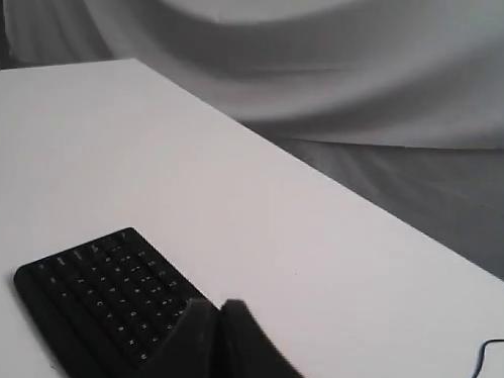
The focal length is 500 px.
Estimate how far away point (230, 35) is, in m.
1.322
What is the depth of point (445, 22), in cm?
102.0
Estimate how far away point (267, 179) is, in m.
0.750
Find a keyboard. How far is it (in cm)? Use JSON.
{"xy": [104, 300], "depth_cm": 47.3}
